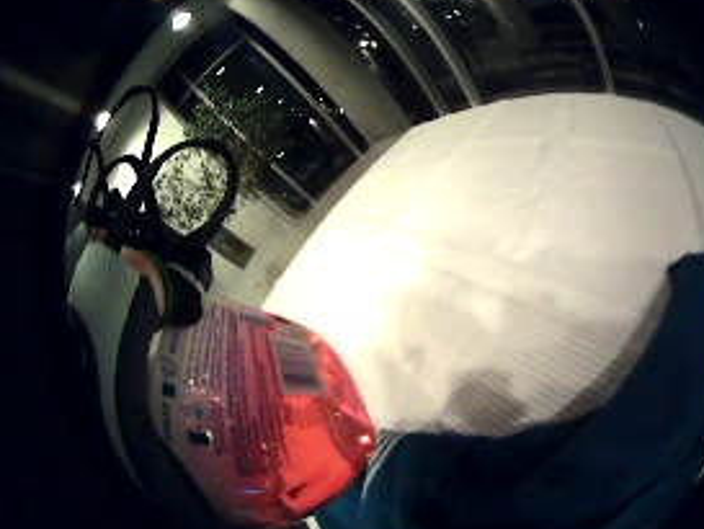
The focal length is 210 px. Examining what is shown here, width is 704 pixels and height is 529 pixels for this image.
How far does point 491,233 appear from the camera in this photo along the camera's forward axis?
0.198 metres

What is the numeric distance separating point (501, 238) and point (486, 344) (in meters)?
0.115

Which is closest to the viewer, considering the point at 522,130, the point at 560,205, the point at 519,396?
the point at 519,396

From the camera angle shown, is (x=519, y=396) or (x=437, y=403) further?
(x=437, y=403)

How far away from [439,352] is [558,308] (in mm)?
113

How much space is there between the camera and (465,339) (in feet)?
0.529

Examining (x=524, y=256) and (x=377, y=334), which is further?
(x=377, y=334)

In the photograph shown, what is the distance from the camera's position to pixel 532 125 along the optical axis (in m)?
0.225

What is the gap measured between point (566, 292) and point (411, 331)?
0.156 metres

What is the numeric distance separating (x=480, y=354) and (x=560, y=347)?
68 millimetres

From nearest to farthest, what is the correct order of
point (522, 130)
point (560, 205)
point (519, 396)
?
point (519, 396) < point (560, 205) < point (522, 130)

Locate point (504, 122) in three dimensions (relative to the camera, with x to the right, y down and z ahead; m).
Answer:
(0.305, -0.305, 0.293)

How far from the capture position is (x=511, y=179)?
0.691 ft

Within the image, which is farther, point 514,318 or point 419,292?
point 419,292

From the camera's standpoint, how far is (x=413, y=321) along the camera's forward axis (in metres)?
0.215

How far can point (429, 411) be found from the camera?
146 mm

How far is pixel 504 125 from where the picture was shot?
0.945 ft

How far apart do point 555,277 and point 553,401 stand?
104mm

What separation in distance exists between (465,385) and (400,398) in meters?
0.065

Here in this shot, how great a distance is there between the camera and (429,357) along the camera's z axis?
17.8 centimetres

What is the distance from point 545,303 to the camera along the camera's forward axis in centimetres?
11.9

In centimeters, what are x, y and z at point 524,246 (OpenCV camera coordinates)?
(16.7, -1.6, 15.8)

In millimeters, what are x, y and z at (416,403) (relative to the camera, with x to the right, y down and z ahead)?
(51, 128, 160)
